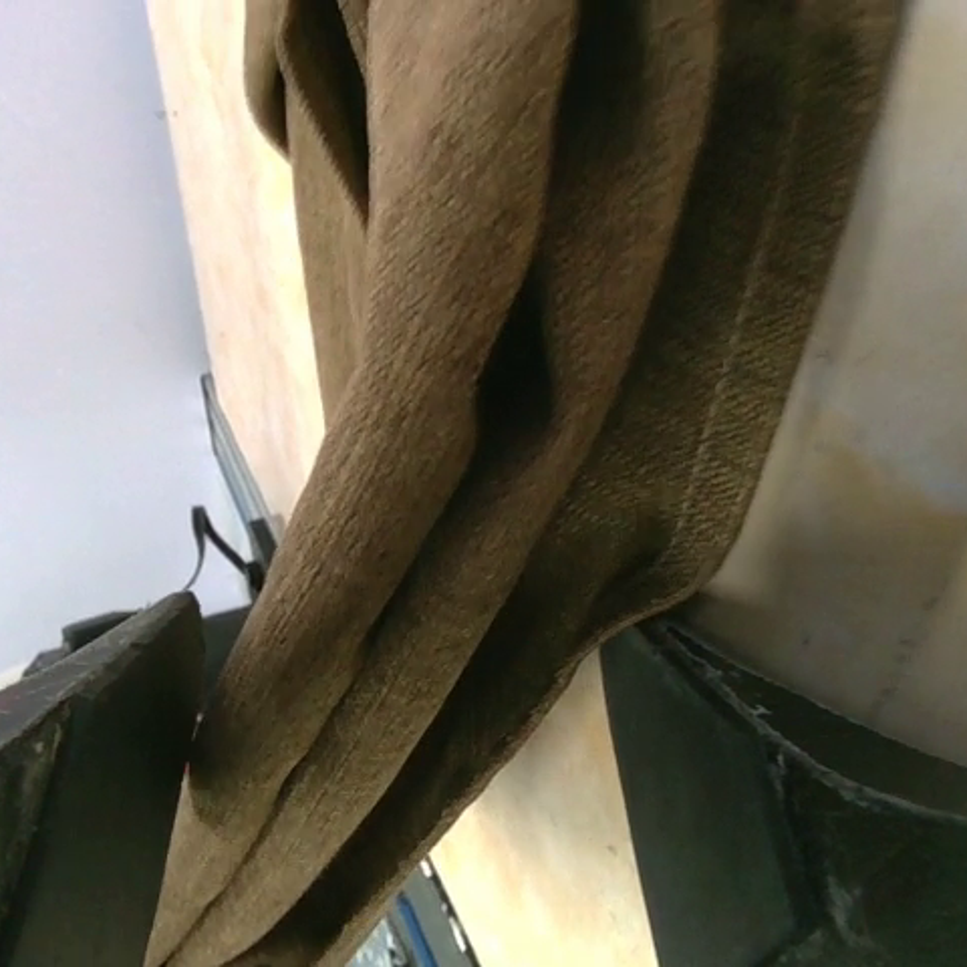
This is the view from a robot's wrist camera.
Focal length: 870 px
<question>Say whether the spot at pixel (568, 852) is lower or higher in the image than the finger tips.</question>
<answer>lower</answer>
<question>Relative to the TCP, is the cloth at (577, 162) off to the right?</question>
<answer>yes</answer>
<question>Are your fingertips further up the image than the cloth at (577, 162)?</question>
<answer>no</answer>
